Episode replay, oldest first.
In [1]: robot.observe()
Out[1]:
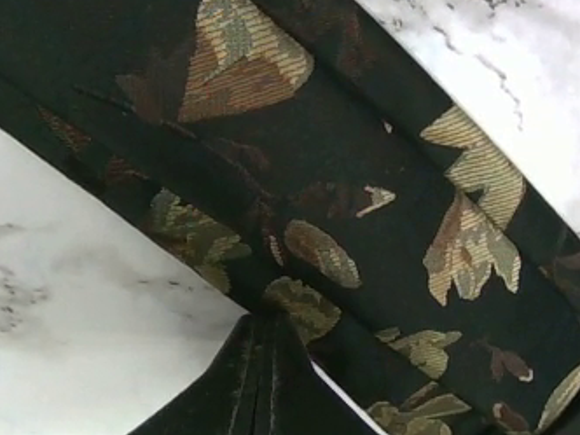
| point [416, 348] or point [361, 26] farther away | point [416, 348] |
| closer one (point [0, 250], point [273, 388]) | point [273, 388] |
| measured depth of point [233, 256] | 13.2 centimeters |
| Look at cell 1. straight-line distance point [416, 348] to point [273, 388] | 5.5 centimeters |
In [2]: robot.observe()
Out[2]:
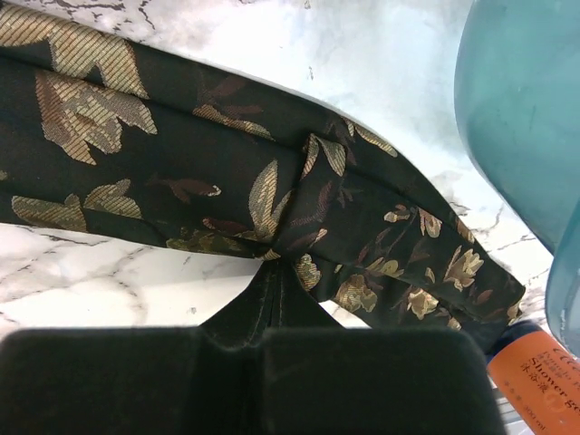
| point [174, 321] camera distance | 15.4 centimeters |
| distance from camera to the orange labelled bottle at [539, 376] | 24.4 centimeters |
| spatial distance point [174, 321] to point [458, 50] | 15.3 centimeters |
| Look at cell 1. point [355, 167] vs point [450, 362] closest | point [355, 167] |
